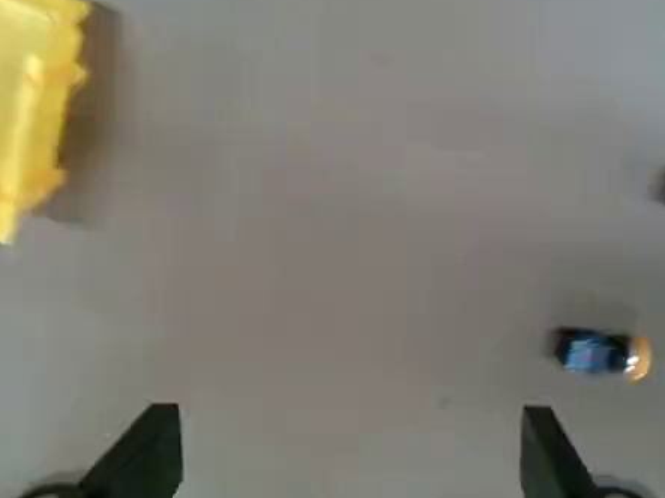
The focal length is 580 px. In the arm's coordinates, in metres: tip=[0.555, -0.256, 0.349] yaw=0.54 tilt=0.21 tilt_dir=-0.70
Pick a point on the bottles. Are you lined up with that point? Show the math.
Bottles: pixel (602, 351)
Going straight down, the gripper lands at: (353, 153)
Gap right in the image ≈ 0.227 m
Gap up in the image ≈ -0.186 m
Image right, in the arm's axes = (cos(yaw), sin(yaw)) = (cos(0.54), sin(0.54)) = (0.858, 0.514)
Image up, in the arm's axes = (-sin(yaw), cos(yaw)) = (-0.514, 0.858)
Move = gap right × image right + gap up × image up = 0.227 × (0.858, 0.514) + (-0.186) × (-0.514, 0.858) = (0.290, -0.043) m
Target = tip + move = (0.555, -0.256) + (0.290, -0.043) = (0.845, -0.299) m
Length of the move = √(0.290² + (-0.043)²) = 0.293 m
Lined up (within 0.02 m)? 0.293 ≥ 0.02, so no
